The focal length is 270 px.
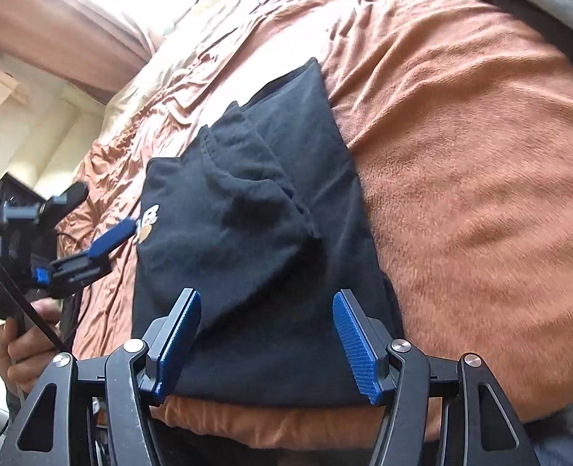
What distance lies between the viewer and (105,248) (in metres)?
0.243

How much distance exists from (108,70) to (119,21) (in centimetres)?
37.2

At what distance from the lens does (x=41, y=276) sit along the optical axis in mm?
168

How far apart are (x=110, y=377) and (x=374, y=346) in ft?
0.274

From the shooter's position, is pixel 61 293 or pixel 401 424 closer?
pixel 401 424

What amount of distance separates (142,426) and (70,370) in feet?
0.113

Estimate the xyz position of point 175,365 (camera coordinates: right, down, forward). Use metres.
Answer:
(-0.038, 0.047, 0.082)

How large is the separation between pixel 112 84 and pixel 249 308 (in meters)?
1.903

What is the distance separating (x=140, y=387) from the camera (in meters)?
0.064

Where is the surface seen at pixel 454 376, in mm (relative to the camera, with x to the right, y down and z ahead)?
(56, 47, 68)

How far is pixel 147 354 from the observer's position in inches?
2.88

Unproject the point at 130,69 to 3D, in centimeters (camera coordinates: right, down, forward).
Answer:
(-97.7, -104.2, 130.1)

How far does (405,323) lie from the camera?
18.4 cm

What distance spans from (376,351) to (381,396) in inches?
0.61

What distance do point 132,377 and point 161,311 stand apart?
0.238m

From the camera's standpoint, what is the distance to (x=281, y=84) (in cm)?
36.5

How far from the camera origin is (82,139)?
56.77 inches

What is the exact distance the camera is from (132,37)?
109.7 cm

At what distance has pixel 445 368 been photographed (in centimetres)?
7.2
